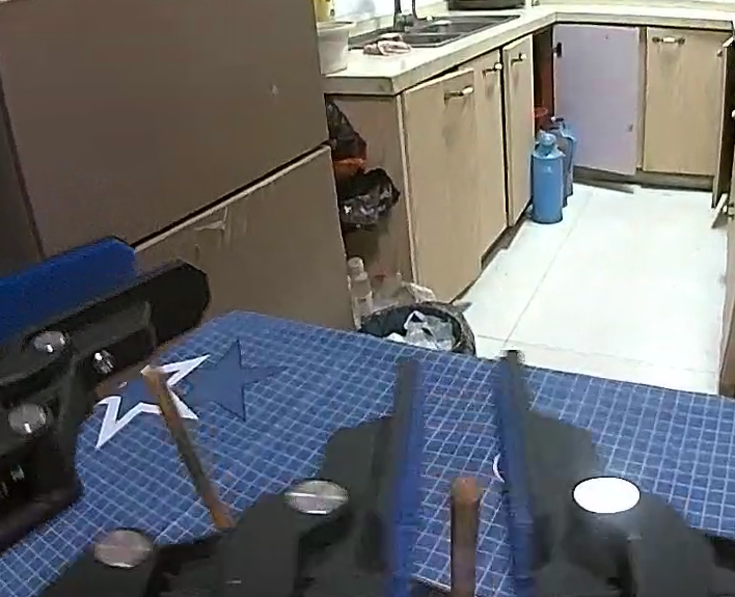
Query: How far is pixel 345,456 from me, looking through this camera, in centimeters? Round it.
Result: about 10cm
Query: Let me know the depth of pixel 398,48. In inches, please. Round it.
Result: about 69in
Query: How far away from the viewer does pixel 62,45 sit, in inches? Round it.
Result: about 25in
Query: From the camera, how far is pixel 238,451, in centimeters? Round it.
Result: about 51cm
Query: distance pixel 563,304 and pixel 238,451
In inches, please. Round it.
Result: about 63in
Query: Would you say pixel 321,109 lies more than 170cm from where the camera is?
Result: no
